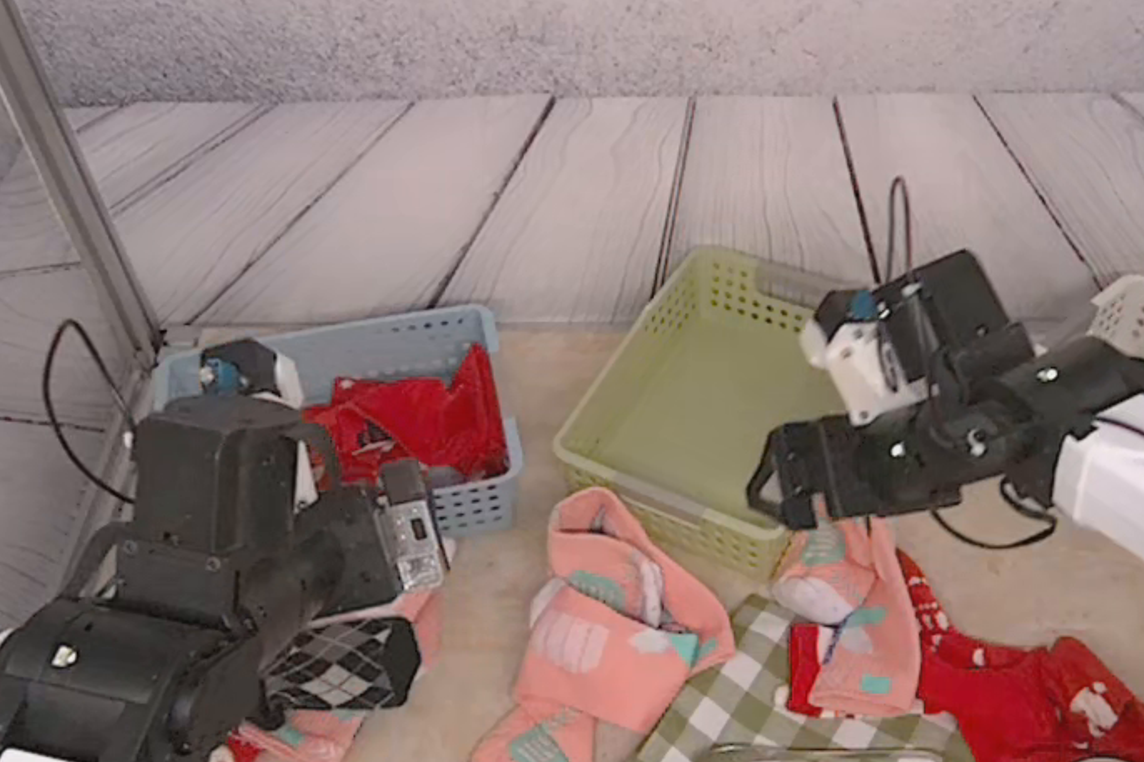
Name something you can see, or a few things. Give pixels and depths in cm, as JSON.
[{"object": "red sock", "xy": [1018, 721], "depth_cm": 91.6}]
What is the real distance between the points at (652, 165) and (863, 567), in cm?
40.8
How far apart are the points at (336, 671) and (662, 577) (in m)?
0.258
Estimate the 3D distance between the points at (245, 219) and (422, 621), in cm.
43.9
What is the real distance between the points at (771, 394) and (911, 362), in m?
0.482
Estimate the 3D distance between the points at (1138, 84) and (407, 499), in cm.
75.9
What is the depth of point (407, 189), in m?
1.151
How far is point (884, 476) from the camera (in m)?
0.762
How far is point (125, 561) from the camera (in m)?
0.518
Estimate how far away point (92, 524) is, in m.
1.143
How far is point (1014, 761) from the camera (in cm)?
90.6
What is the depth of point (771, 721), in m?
0.957
